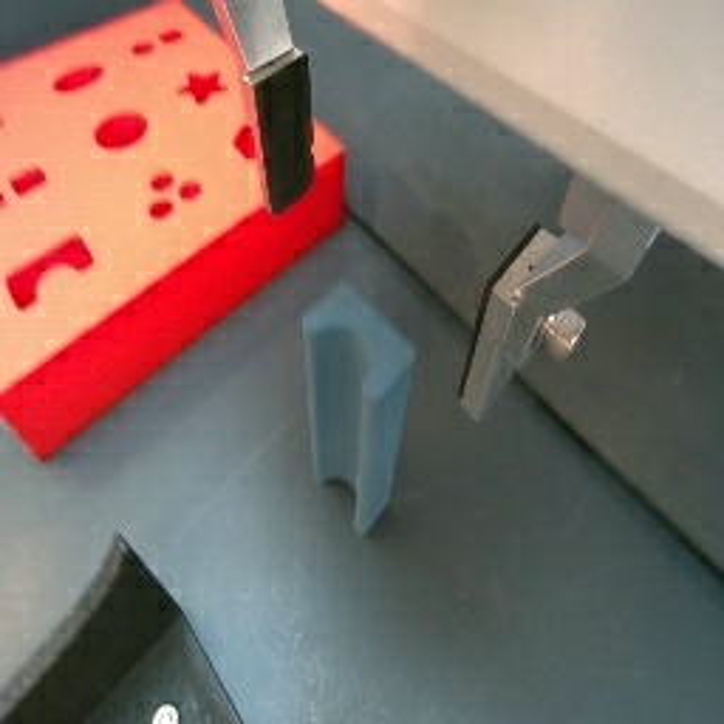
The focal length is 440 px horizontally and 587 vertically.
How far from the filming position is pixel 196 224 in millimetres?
261

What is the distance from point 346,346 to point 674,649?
19.7cm

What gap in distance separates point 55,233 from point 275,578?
0.20 metres

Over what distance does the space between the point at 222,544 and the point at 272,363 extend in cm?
8.9

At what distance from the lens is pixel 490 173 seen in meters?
0.28

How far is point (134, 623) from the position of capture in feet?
0.58

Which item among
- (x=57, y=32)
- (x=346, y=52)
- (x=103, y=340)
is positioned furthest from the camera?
(x=57, y=32)

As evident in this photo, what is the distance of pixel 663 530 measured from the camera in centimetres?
23.9

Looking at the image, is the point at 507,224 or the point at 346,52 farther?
the point at 346,52

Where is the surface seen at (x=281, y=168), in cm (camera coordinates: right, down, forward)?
(-2.3, -4.6, 13.8)

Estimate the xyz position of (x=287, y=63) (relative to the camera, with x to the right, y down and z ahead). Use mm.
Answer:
(-18, -62, 121)

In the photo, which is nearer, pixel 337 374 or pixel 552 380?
pixel 337 374

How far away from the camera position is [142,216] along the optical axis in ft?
0.86

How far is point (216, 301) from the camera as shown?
11.12 inches

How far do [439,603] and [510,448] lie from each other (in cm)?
8.3

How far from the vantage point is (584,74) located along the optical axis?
0.07 m

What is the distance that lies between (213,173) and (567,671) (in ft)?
0.94

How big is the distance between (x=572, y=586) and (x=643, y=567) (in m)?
0.04

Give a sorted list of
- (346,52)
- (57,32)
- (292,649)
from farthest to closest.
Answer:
(57,32) > (346,52) > (292,649)

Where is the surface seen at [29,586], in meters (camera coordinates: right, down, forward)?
(-0.160, 0.083, 0.215)

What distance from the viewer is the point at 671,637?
0.21 m

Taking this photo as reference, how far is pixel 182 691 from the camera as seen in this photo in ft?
0.63

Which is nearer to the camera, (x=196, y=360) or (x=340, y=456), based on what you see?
(x=340, y=456)
